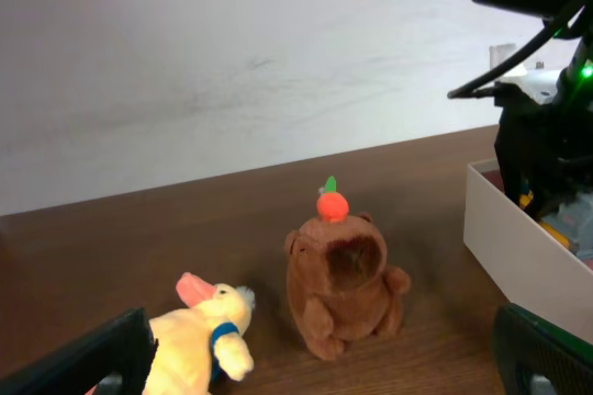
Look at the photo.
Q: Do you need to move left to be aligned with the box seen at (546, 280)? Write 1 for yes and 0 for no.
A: 0
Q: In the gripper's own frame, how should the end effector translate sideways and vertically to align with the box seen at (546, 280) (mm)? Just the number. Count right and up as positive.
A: 154, -87
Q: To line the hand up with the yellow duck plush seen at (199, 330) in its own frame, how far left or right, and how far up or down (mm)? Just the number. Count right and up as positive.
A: -93, -130
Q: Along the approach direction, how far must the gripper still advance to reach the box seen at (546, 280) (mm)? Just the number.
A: 126
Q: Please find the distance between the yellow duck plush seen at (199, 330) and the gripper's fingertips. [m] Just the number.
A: 0.200
